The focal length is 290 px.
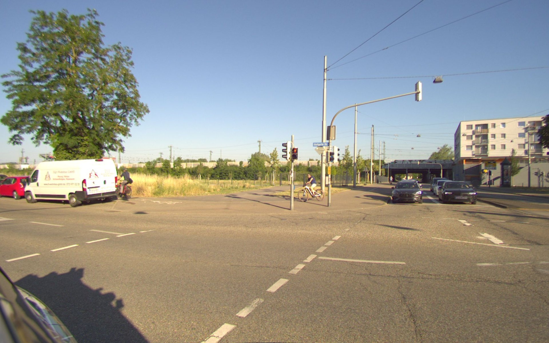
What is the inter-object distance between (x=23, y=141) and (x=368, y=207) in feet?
97.1

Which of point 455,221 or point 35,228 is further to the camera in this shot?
point 455,221

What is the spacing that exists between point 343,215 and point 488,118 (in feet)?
286

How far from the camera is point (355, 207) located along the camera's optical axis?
48.7ft

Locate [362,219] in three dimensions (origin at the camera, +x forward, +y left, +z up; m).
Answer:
(10.59, -3.41, -1.77)

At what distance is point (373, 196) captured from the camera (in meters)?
22.9

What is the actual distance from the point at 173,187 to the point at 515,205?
2120 cm

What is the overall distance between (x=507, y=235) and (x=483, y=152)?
290 ft

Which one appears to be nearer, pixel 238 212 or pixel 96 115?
pixel 238 212

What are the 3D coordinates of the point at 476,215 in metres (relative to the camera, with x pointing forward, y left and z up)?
(11.63, -8.41, -1.76)

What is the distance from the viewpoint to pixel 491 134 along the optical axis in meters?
76.9

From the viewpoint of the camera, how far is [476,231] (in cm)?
766

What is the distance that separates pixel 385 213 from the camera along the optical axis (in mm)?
12429

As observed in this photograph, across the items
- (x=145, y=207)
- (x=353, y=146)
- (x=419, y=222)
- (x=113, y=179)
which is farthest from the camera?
(x=353, y=146)

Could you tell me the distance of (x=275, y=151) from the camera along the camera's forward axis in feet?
142

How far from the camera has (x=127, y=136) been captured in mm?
27604

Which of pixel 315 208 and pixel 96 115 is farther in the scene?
pixel 96 115

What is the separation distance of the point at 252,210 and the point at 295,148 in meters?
3.51

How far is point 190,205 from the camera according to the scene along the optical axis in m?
15.7

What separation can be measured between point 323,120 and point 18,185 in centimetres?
2124

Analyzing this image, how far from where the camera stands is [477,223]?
9.37 metres

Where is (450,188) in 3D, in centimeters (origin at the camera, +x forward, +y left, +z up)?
(1815, -1148, -111)

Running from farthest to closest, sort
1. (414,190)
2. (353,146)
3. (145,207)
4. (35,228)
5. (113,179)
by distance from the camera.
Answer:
(353,146) > (414,190) > (113,179) > (145,207) > (35,228)
